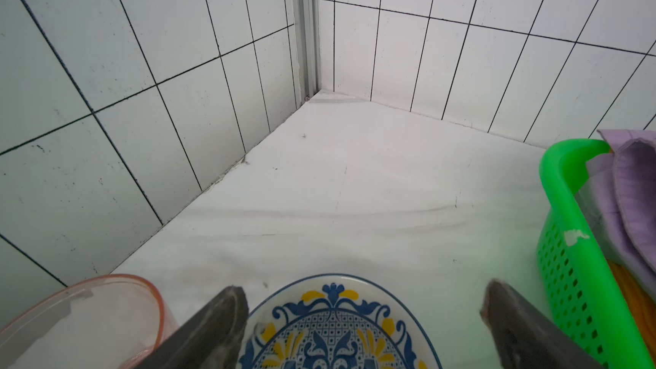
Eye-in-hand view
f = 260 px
Does the basket at (589, 307) lie on the left-hand or right-hand side of the gripper?
right

Up or down, and how much, to bring the fingers in line with the basket at (589, 307) in the wrist camera picture? Report lengths in centimeters.
4.3 down

How far forward is the basket at (589, 307), measured from the fingertips along where the gripper points? Report lengths in centimeters. Leave out the unit.
2.1

